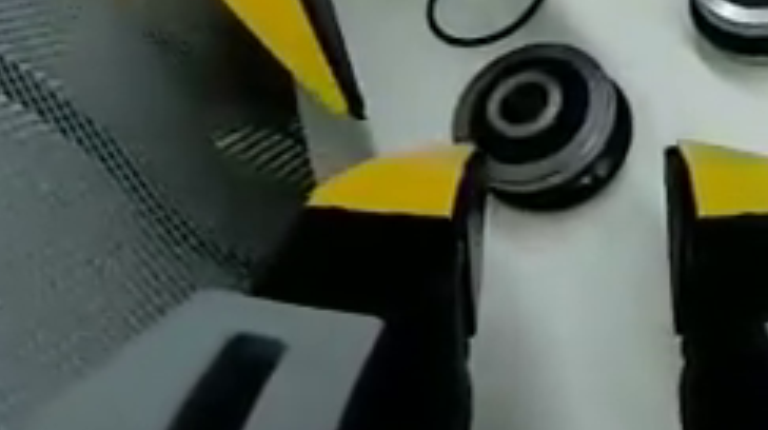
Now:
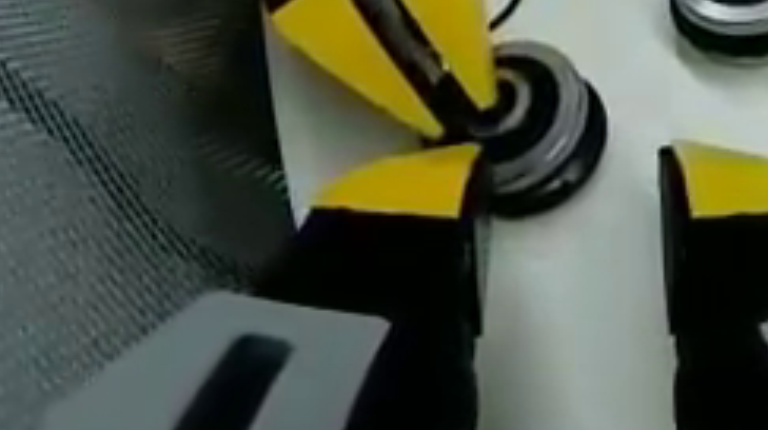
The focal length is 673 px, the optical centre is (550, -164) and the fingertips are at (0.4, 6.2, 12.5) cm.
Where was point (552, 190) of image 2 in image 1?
[583, 185]
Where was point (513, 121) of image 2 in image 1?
[546, 121]
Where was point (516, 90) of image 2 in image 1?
[547, 90]
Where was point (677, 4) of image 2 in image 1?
[697, 5]
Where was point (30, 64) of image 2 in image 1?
[52, 73]
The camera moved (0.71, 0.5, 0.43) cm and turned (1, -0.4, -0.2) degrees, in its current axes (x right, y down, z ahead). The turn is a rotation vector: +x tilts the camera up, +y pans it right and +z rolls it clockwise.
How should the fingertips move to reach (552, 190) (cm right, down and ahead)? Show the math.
In image 1: (583, 185)
Lens distortion: too large to triangulate
Depth: about 13.3 cm
Right of the camera: about 0.1 cm
Down from the camera: about 7.7 cm
Offset = (right, down, depth) - fingertips = (0.1, 7.7, 13.3) - (0.4, 6.2, 12.5) = (-0.3, 1.5, 0.8) cm
Would closing now pinch that exact spot? maybe
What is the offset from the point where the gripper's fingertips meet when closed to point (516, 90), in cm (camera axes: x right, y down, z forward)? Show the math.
In image 1: (547, 90)
Lens distortion: small
Without the rotation = (547, 90) rotated by (-1, 0.4, 0.2) degrees = (551, 104)
Disparity in x = 551 - 516 = 35 px
Pixels from centre = 551 - 550 = 1 px
Depth = (focal length * move right - pixels from centre * move ahead) / disparity = (673 * 0.71 - 1 * 0.43) / 35 = (477.83 - 0.43) / 35 = 477.4 / 35 = 13.6 cm
Right of the camera: about -0.7 cm
Down from the camera: about 5.4 cm
Offset = (right, down, depth) - fingertips = (-0.7, 5.4, 13.6) - (0.4, 6.2, 12.5) = (-1.1, -0.8, 1.1) cm
Would closing now pinch that exact spot? maybe
